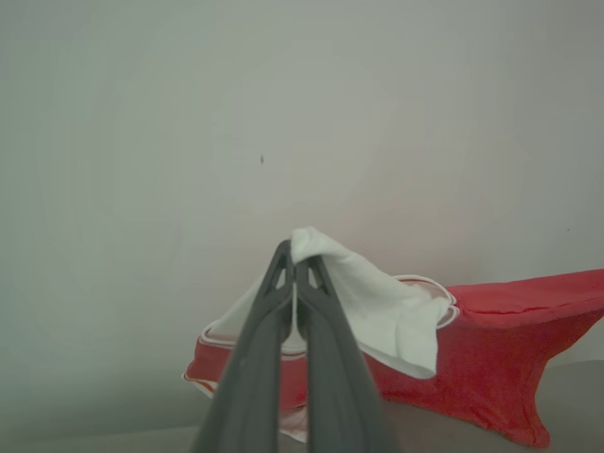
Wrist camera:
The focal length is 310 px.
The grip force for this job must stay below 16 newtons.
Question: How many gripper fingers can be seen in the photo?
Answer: Two gripper fingers can be seen.

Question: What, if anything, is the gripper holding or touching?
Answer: It is pinching a white part of a red and white piece of fabric.

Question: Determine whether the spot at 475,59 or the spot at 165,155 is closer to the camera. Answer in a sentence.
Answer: The spot at 165,155 is in front.

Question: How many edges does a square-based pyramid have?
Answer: A square-based pyramid has eight edges.

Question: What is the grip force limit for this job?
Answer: The grip force must stay below 16 newtons.

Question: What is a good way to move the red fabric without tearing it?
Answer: Lift slowly and avoid tugging.

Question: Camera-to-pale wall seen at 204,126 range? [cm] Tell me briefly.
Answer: Depth: 28.6 centimetres.

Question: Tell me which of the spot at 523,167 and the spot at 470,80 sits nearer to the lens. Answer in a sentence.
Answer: The spot at 470,80 is closer.

